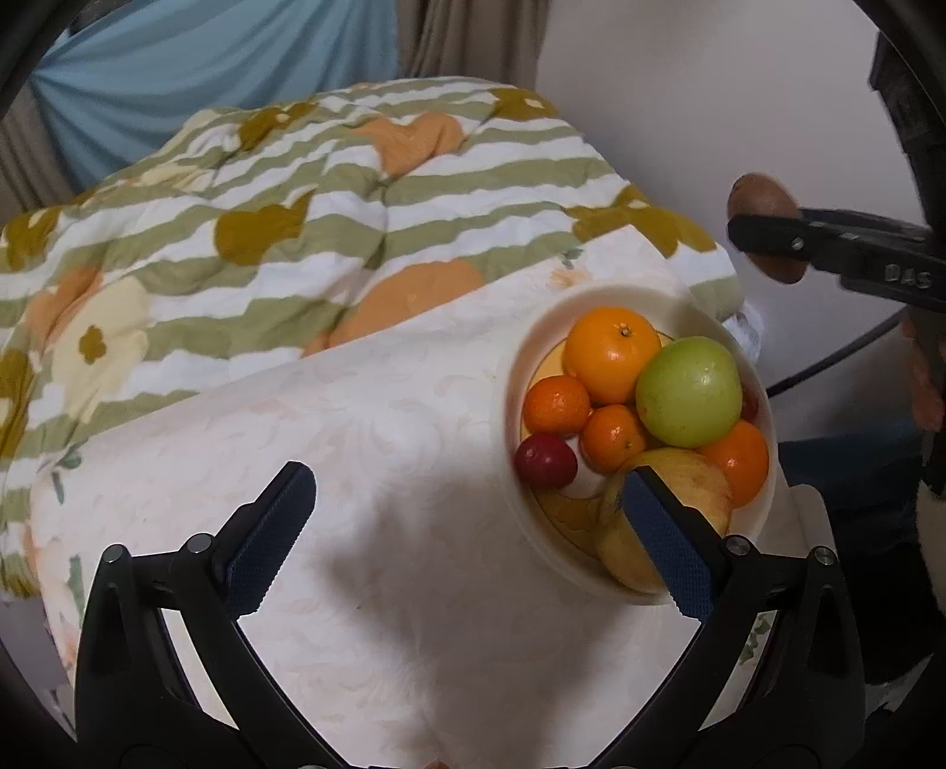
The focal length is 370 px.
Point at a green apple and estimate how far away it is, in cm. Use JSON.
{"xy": [689, 394], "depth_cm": 13.8}
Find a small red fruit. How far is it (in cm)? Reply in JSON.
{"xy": [546, 462], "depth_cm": 16.6}
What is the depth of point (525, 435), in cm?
19.3
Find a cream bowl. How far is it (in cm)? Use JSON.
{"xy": [598, 571], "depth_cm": 15.1}
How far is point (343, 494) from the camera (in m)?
0.18
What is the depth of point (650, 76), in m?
0.57
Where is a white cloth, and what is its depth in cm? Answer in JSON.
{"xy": [355, 503], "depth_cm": 18.1}
